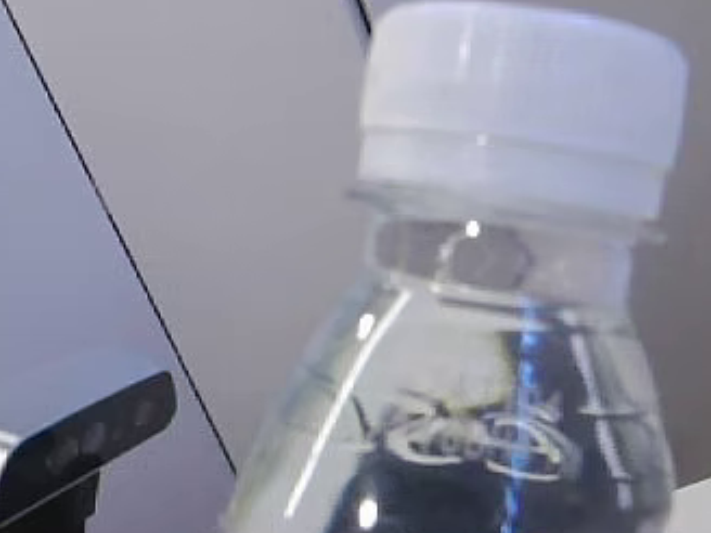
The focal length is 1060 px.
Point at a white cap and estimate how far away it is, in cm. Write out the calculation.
Location: (499, 105)
Opposite edges: (364, 84), (679, 129)
Size in the image = √((679 − 364)² + (129 − 84)²) = 318 px
Real size ≈ 3.1 cm
Distance = focal length × real size ÷ size in the image = 1060 × 3.1 ÷ 318 = 10.3 cm
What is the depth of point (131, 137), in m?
1.27
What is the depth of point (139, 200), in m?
1.30
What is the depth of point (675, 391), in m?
1.38
